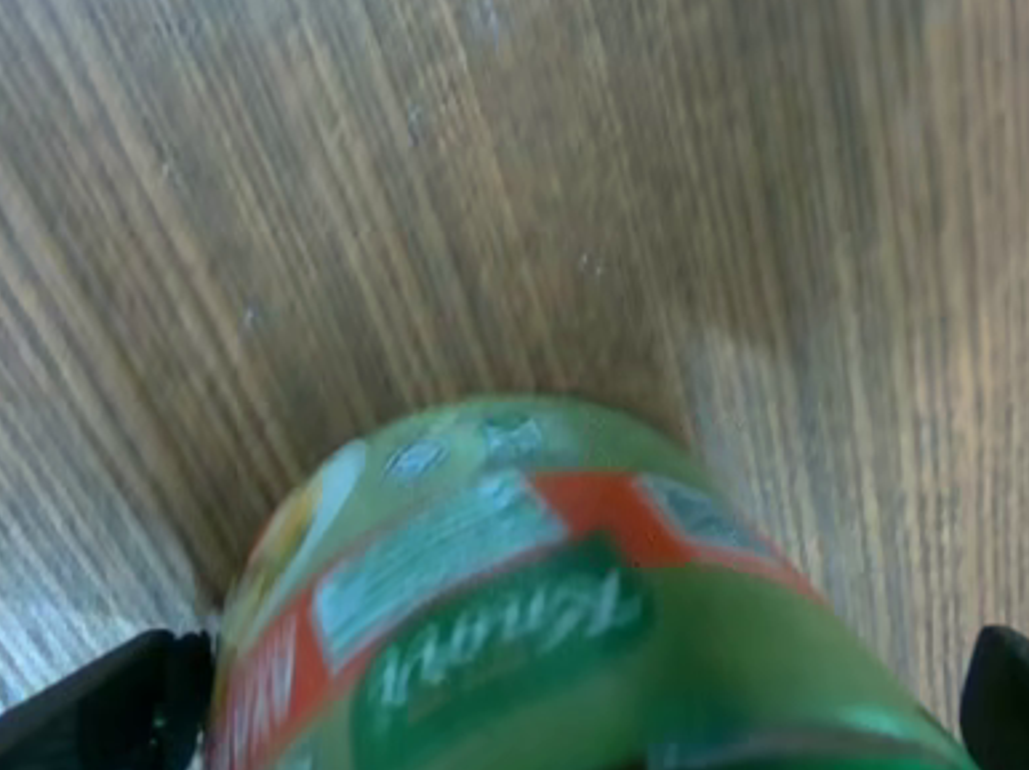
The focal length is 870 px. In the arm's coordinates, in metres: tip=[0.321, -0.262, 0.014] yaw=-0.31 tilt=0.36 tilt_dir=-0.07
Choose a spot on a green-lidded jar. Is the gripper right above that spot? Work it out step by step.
Green-lidded jar: pixel (539, 664)
Where the gripper would land: (505, 549)
Error right in the image: about -0.010 m (as if seen from straight overhead; perspective puts the point's pixel right of the landing spot)
Error up in the image: about 0.023 m (as if seen from straight overhead; perspective puts the point's pixel below the landing spot)
Image right, in the arm's axes = (cos(yaw), sin(yaw)) = (cos(-0.31), sin(-0.31)) = (0.952, -0.305)
Image up, in the arm's axes = (-sin(yaw), cos(yaw)) = (0.305, 0.952)
Move = error right * image right + error up * image up = -0.010 * (0.952, -0.305) + 0.023 * (0.305, 0.952) = (-0.003, 0.025) m
New position = tip + move = (0.321, -0.262) + (-0.003, 0.025) = (0.318, -0.237) m
Length of the move = sqrt((-0.003)^2 + 0.025^2) = 0.025 m
Lined up (within 0.02 m)? 0.025 >= 0.02, so no
